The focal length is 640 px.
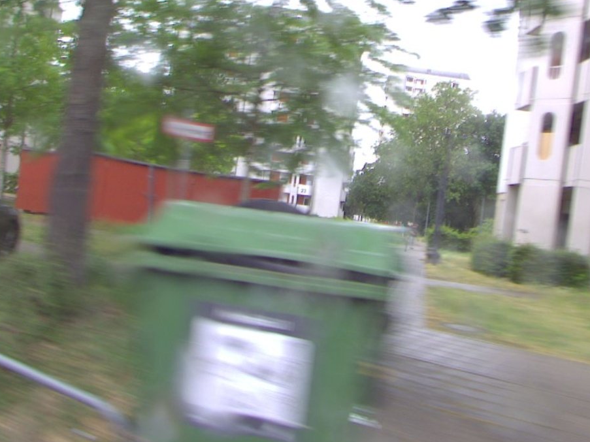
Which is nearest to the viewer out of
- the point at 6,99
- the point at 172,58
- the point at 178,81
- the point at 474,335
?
the point at 474,335

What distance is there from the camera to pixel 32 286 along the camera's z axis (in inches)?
209

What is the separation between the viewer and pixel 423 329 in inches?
340

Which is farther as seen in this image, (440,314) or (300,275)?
(440,314)

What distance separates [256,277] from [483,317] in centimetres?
827

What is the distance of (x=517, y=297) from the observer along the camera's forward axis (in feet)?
49.6

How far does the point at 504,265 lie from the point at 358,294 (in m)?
19.3

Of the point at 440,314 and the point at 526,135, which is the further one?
the point at 526,135

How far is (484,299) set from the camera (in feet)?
45.3

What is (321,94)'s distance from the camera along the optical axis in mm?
12393

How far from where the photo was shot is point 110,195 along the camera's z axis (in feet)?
76.3

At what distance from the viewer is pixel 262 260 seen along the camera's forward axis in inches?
117

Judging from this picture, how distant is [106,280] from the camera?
24.7 ft

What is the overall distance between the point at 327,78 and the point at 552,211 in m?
12.3

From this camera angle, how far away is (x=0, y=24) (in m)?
15.1

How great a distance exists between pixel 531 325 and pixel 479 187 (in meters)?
71.2

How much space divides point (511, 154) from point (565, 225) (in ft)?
15.3

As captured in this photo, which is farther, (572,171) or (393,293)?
(572,171)

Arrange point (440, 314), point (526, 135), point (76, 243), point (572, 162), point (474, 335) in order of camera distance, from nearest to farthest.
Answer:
point (76, 243) → point (474, 335) → point (440, 314) → point (572, 162) → point (526, 135)

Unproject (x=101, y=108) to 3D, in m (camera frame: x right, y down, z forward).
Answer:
(-1.78, -1.01, 5.91)

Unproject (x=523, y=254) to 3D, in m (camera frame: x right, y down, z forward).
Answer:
(6.82, 0.95, 19.33)

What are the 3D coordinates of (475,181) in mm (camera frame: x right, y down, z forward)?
(22011, -4715, 78822)

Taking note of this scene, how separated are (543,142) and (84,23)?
19.2 metres
